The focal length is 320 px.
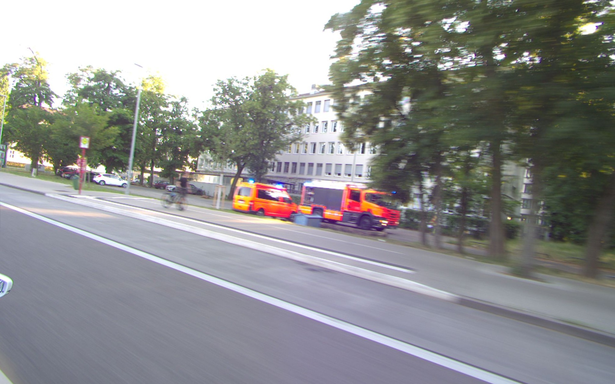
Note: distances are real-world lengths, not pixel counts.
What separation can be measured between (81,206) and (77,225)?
644 cm

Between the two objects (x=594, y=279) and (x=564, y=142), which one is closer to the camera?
(x=564, y=142)

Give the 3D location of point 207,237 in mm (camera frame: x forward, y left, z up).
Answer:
(9891, 3186, -1101)

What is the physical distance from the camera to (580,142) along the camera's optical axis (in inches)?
297

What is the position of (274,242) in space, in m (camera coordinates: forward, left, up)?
(9.36, 1.02, -1.19)

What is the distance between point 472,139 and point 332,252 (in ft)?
14.7

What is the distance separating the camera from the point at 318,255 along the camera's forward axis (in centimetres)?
827

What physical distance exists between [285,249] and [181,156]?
53.3 m

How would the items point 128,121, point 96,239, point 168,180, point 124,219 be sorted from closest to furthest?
point 96,239, point 124,219, point 128,121, point 168,180

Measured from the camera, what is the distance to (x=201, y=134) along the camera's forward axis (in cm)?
4053

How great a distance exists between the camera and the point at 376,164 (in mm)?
14569

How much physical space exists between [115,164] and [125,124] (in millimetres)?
5425

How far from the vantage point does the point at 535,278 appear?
8.51m

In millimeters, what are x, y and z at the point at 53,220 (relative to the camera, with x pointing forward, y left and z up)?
(8929, 7216, -549)

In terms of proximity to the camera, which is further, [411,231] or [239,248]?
[411,231]

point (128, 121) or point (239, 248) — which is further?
point (128, 121)

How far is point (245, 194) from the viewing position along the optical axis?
1935 centimetres

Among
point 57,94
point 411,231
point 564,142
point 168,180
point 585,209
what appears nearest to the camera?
point 564,142

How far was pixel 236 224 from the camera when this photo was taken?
12.1 m

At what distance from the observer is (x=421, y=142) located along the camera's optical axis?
13443 millimetres

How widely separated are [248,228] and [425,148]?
7218mm

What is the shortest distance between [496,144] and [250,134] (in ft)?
108

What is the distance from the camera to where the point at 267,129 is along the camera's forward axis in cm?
3970
